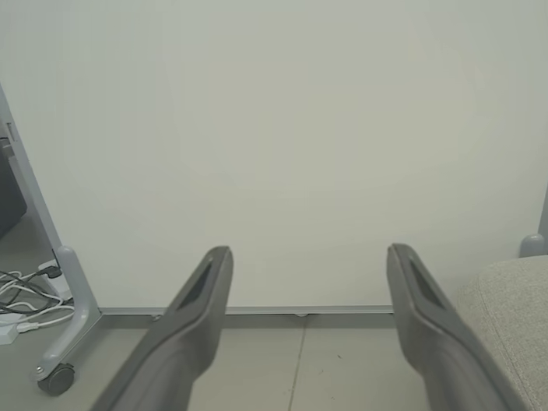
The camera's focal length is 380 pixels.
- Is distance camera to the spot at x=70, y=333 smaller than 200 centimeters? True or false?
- true
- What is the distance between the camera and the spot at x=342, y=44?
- roughly 60.2 centimeters
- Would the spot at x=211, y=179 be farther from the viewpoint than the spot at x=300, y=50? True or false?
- true
